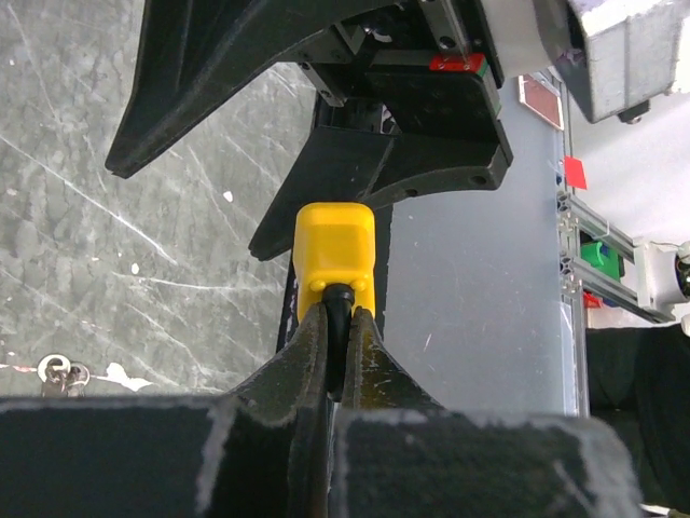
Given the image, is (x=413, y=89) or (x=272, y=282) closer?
(x=413, y=89)

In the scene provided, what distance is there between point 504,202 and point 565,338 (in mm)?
249

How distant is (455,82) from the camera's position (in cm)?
16.7

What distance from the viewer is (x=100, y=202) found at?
367 mm

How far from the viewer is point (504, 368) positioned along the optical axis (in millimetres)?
628

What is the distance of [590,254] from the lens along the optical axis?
86.1cm

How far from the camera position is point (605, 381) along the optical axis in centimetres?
99.6

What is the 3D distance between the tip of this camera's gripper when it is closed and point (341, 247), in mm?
22

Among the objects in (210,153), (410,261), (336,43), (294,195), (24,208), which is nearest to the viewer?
(336,43)

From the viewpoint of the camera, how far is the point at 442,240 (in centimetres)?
60.3

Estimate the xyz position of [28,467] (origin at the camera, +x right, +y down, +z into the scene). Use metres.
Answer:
(-0.021, 0.014, 0.032)

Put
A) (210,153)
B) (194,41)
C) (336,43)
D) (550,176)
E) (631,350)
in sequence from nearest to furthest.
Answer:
(194,41) < (336,43) < (210,153) < (550,176) < (631,350)

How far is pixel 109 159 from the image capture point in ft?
0.538

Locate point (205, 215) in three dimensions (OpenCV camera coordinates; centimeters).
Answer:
(-12.3, -3.8, 41.7)

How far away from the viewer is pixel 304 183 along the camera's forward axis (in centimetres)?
22.8

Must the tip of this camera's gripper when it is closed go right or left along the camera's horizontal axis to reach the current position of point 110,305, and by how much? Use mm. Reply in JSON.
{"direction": "left", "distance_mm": 177}

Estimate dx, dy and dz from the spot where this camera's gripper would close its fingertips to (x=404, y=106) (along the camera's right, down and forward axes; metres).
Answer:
(0.025, -0.082, 0.044)

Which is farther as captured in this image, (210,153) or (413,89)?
(210,153)

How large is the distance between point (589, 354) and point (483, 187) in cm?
100.2

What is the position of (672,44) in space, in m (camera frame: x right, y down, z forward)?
(0.082, -0.054, 0.113)

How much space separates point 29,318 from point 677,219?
6.908ft

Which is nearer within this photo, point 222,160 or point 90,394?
point 90,394

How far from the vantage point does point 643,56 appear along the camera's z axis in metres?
0.115

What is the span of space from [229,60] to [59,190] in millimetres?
274

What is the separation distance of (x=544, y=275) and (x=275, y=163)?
496 mm

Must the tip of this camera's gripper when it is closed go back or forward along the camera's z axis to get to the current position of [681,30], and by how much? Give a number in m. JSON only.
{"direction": "back", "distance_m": 0.040}

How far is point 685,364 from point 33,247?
104.1 cm
